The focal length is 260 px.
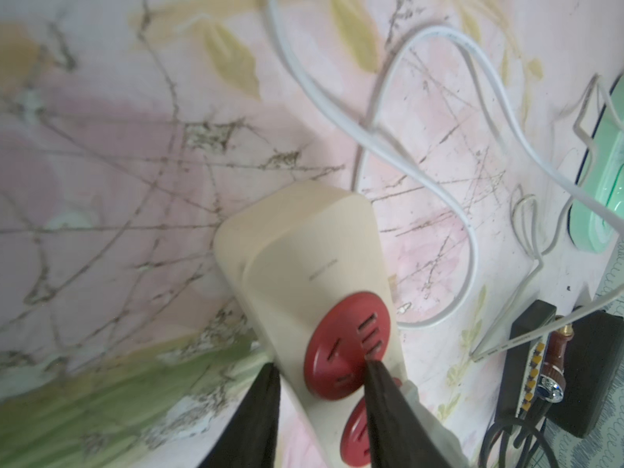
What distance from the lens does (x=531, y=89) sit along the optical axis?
17.9 centimetres

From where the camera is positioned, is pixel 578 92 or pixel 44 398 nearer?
pixel 44 398

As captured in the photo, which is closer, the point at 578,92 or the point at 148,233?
the point at 148,233

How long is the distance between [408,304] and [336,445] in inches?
3.32

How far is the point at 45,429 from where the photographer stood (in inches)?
2.99

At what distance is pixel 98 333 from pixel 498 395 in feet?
1.304

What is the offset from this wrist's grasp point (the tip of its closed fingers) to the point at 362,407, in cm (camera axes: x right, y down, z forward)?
(1.5, 1.2, 0.3)

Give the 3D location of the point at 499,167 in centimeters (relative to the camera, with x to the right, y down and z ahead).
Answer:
(13.3, -4.4, 17.9)

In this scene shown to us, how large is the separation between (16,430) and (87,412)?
0.046ft

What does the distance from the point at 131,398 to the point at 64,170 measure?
6.6 centimetres

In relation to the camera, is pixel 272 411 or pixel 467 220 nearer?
pixel 272 411

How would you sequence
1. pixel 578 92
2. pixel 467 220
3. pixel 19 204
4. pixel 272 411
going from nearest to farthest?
pixel 19 204
pixel 272 411
pixel 467 220
pixel 578 92

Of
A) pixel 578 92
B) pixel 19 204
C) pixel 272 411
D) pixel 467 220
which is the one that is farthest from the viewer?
pixel 578 92

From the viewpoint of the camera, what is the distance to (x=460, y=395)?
24.0 cm

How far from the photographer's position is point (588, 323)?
1.383 ft

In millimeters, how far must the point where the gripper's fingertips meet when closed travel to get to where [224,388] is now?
39

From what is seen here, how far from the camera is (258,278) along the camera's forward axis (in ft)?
0.221

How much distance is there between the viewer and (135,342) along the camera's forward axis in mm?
82

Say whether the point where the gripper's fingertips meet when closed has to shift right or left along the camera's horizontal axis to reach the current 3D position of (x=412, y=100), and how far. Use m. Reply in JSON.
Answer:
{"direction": "right", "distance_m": 0.043}

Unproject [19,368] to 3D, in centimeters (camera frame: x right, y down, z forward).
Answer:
(-7.3, 3.2, 7.0)

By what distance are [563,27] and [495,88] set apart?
0.334 feet

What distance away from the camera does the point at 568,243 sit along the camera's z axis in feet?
1.062

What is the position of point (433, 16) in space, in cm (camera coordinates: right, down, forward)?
(5.5, -9.2, 11.4)

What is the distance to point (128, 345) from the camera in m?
0.082

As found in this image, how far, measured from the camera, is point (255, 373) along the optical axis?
0.109 m

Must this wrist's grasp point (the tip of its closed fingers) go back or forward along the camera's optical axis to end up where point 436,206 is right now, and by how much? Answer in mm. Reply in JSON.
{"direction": "forward", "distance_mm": 53}

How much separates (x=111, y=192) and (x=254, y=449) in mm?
71
